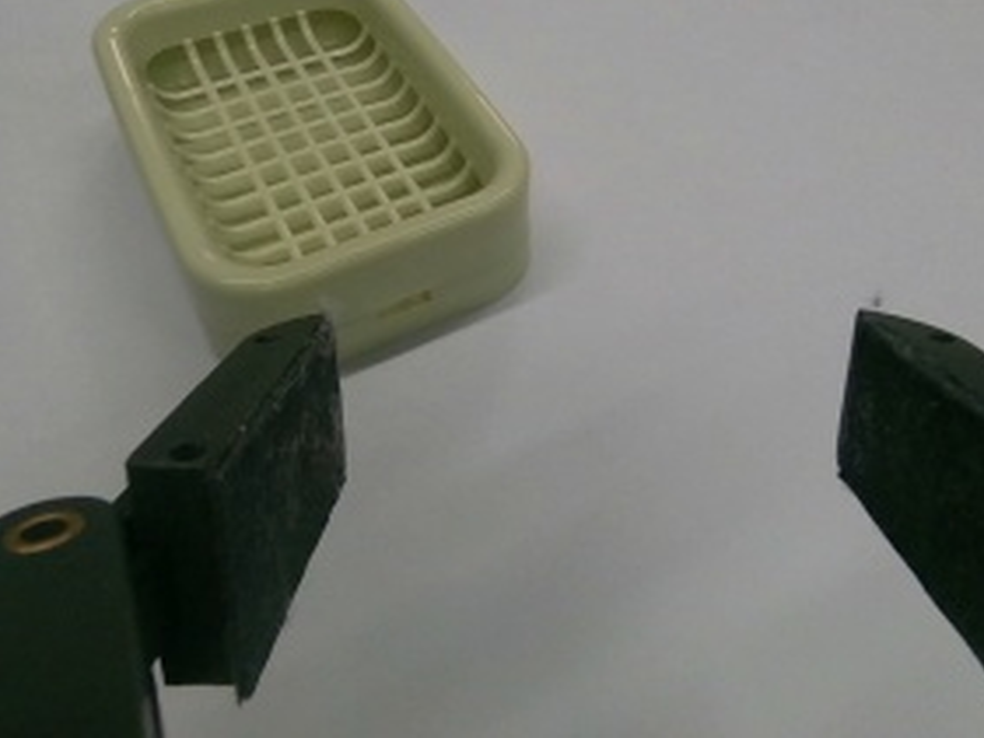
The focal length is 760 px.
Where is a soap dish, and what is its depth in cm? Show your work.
Pixel: (316, 145)
Endpoints: (163, 218), (476, 86)
Apparent size = √((476 - 163)² + (218 - 86)²) = 340 px
True size ≈ 8.3 cm
Distance from the camera = focal length × true size / apparent size = 760 × 8.3 / 340 = 18.6 cm
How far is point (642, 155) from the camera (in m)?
0.235
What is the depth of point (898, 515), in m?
0.090
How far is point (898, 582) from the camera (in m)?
0.157
